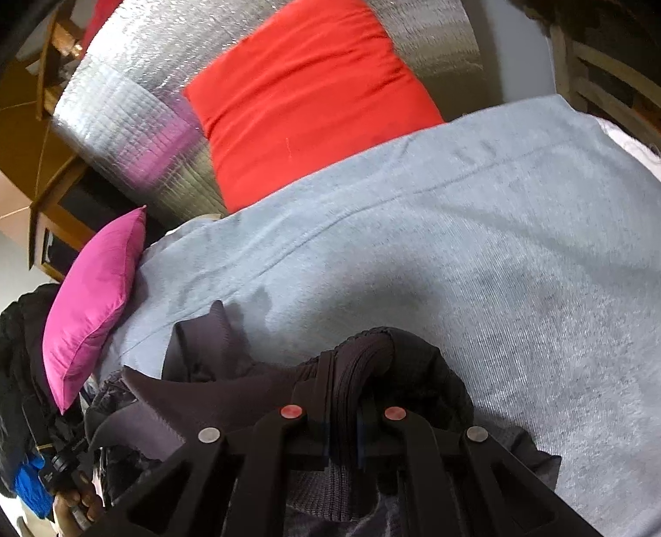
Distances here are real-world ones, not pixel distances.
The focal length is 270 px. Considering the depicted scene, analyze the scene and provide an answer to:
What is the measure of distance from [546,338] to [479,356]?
0.153ft

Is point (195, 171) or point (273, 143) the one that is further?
point (195, 171)

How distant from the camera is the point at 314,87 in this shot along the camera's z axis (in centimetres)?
34.2

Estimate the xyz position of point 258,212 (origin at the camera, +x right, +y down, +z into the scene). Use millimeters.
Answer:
(-99, -77, 352)

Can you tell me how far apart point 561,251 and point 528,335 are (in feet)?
0.239

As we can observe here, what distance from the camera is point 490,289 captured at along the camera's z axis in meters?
0.157

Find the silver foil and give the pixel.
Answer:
(131,126)

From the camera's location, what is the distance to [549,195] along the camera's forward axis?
0.165 meters

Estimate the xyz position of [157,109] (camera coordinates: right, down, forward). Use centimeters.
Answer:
(-43.1, -40.7, 47.4)

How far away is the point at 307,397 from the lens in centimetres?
9.0

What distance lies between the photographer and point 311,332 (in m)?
0.220

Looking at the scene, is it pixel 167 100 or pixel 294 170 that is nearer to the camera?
pixel 294 170

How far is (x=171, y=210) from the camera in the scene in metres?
0.762

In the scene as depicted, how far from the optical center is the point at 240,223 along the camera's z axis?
0.361 metres

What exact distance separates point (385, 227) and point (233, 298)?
19.3cm

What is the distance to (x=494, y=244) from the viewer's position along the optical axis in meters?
0.173

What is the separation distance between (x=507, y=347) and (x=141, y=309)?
18.40 inches

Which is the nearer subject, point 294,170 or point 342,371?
point 342,371

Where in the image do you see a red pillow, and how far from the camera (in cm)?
[309, 91], 34.5 cm
